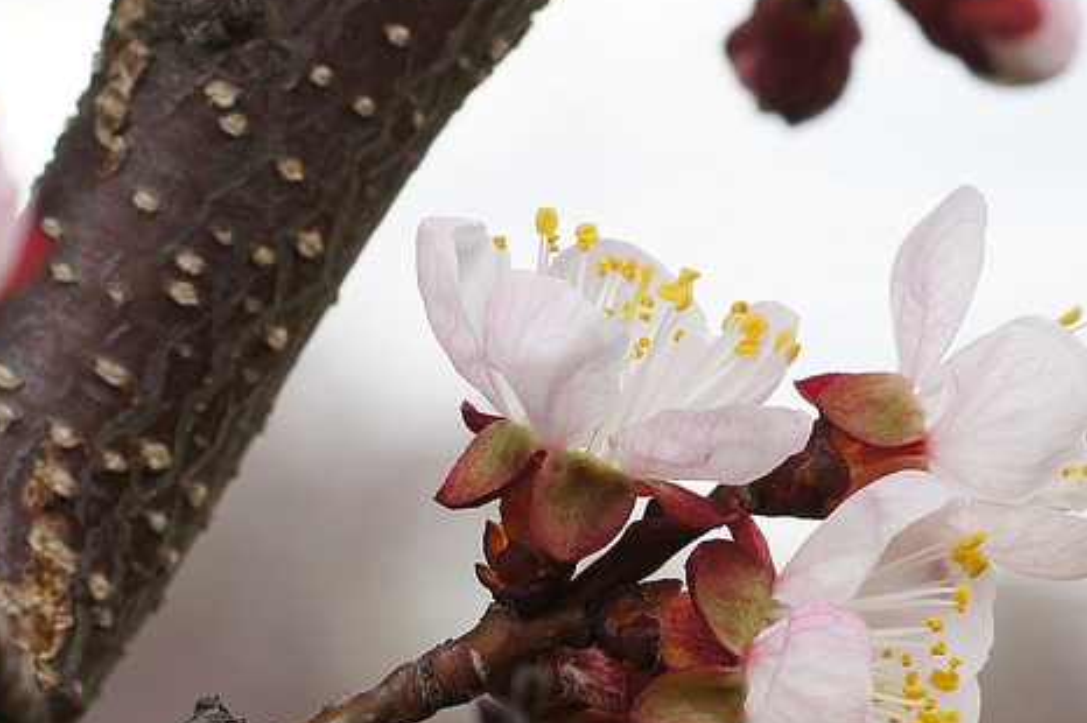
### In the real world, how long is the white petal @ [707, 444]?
Estimated 13 millimeters.

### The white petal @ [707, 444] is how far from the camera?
The white petal @ [707, 444] sits about 175 millimeters away.

